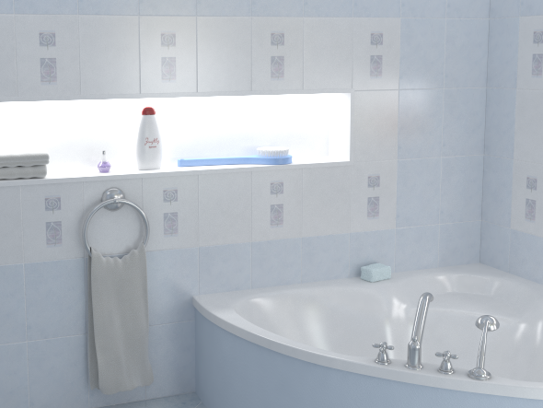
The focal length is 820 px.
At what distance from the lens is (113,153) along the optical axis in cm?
355

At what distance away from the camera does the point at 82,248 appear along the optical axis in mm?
3367

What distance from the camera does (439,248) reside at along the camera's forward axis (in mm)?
4143

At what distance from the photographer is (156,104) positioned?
3599 millimetres

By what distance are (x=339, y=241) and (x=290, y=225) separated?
0.27 metres

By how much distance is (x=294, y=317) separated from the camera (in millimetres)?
3718

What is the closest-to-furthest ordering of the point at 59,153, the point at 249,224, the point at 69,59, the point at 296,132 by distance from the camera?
the point at 69,59
the point at 59,153
the point at 249,224
the point at 296,132

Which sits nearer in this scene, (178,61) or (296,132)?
(178,61)

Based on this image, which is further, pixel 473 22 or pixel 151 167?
pixel 473 22

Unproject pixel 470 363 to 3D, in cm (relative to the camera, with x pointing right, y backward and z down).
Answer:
(87, -371, 70)

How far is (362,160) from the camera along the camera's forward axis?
12.7 feet

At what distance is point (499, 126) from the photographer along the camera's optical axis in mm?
4044

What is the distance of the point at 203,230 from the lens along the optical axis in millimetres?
3588

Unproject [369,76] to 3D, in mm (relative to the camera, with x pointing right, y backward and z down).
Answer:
(452, -3813, -590)

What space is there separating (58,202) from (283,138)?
45.2 inches

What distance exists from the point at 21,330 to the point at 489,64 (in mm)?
2526

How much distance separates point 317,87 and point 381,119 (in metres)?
0.37

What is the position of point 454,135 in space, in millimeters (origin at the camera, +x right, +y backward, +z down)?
(889, -4071, -335)

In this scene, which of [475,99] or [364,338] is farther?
[475,99]

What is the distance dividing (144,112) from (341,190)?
1006mm

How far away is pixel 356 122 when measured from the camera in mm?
3824

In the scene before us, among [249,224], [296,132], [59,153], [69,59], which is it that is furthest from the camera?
[296,132]

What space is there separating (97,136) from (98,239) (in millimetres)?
460
